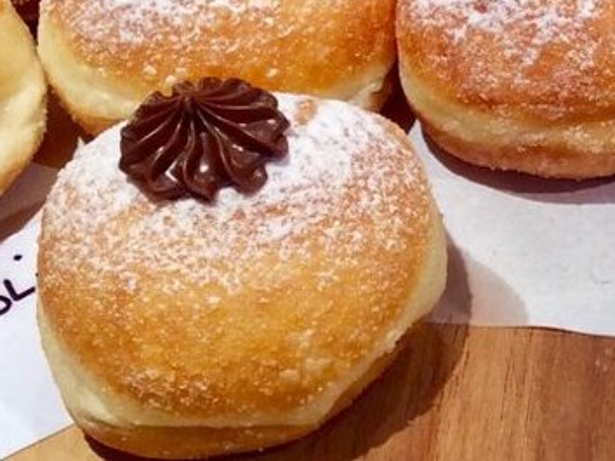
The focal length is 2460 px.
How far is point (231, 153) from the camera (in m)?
0.51
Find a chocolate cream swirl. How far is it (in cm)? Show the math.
Pixel: (204, 140)
Edges: (120, 159), (287, 122)
Span in the image = sqrt((287 - 120)^2 + (159 - 122)^2) = 171 px
Actual span ≈ 3.5 cm
Depth = focal length * actual span / span in the image = 2460 * 3.5 / 171 = 50.4 cm
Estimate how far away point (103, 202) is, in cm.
50.7
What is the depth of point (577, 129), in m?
0.55
